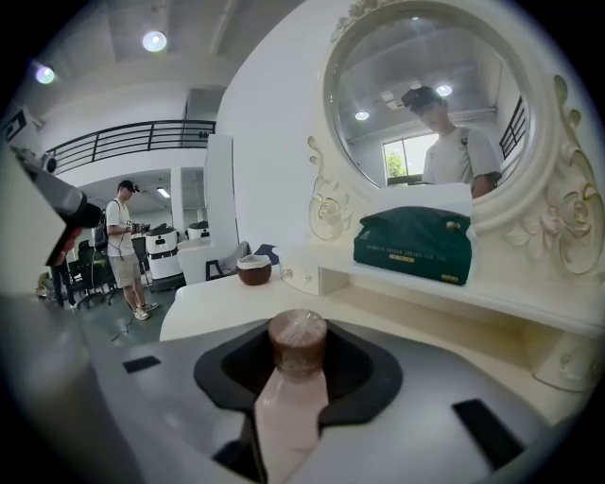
**Question:** Which lies at the greater depth: pixel <302, 307> or pixel <208, 151>?
[a] pixel <208, 151>
[b] pixel <302, 307>
**Answer:** a

**Question:** Along the viewing direction, how far away is pixel <252, 301>?
[a] 134 mm
[b] 292 mm
[c] 62 mm
**Answer:** b

**Question:** In the actual world, pixel <346, 230> is how far from pixel <189, 268>?
[a] 675 mm
[b] 3013 mm
[c] 319 mm
[d] 1426 mm
**Answer:** d

